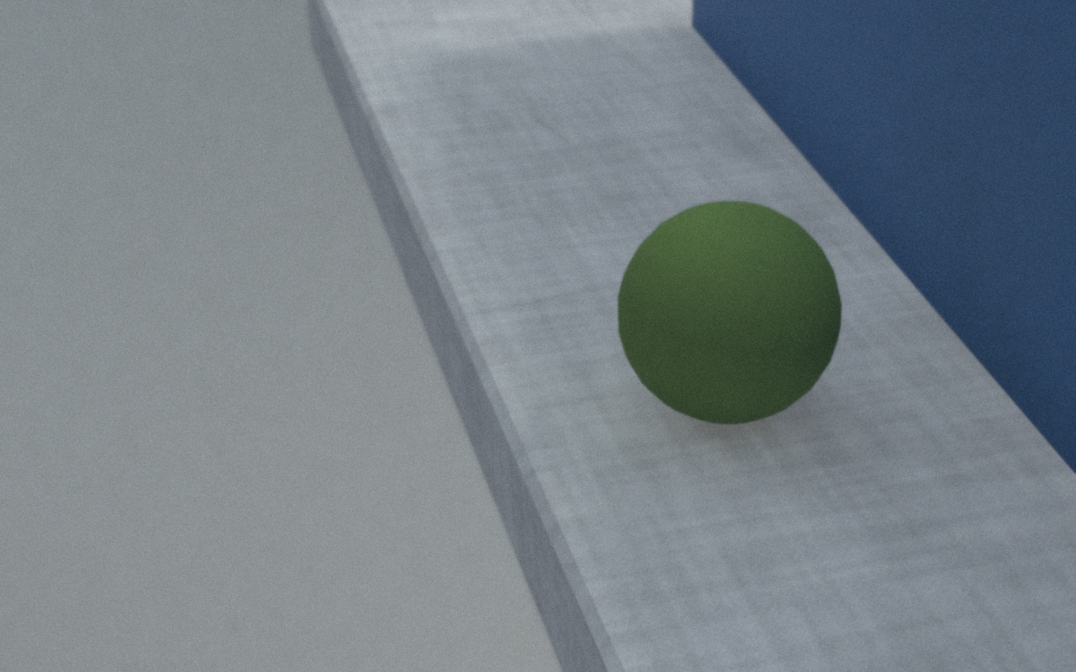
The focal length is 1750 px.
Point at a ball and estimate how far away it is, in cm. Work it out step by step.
Position in the image: (729, 312)
Endpoints: (618, 312), (841, 312)
Size in the image = 841 - 618 = 223 px
Real size ≈ 4.1 cm
Distance = focal length · real size / size in the image = 1750 · 4.1 / 223 = 32.2 cm
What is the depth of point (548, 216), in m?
0.428
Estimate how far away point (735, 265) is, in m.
0.317
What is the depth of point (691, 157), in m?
0.456
